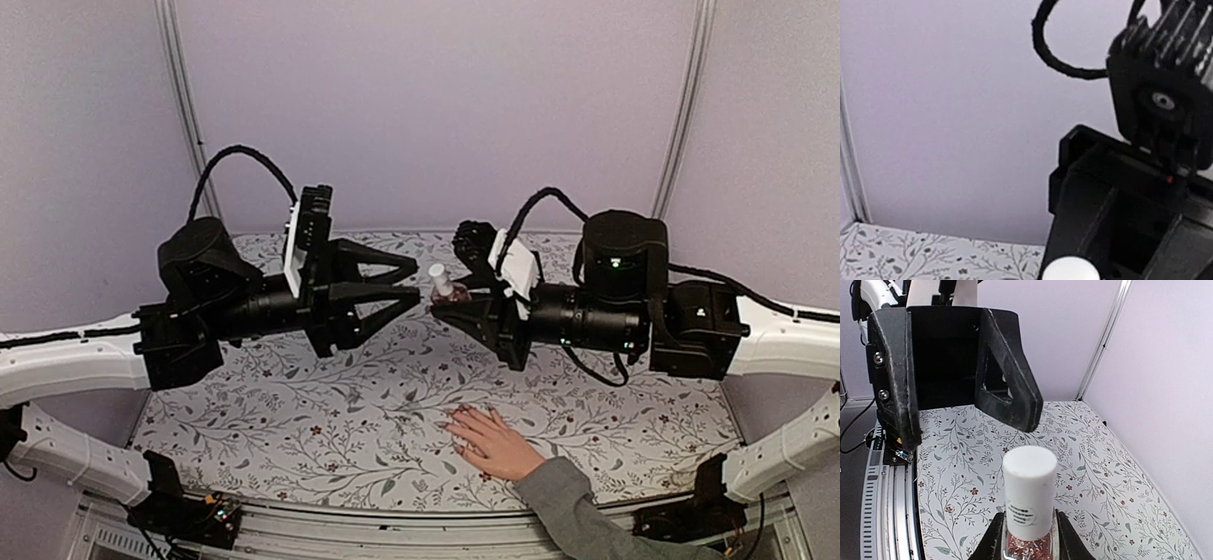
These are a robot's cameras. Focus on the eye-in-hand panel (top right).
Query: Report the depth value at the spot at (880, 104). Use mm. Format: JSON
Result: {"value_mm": 857}
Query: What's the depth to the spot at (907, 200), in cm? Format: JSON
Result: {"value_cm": 92.0}
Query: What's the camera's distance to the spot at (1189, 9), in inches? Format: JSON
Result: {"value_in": 4.2}
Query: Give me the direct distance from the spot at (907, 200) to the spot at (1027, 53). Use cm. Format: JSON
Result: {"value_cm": 42.7}
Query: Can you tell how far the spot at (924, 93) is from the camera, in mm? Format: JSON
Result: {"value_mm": 817}
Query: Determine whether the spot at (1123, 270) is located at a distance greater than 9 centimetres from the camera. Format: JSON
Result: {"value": true}
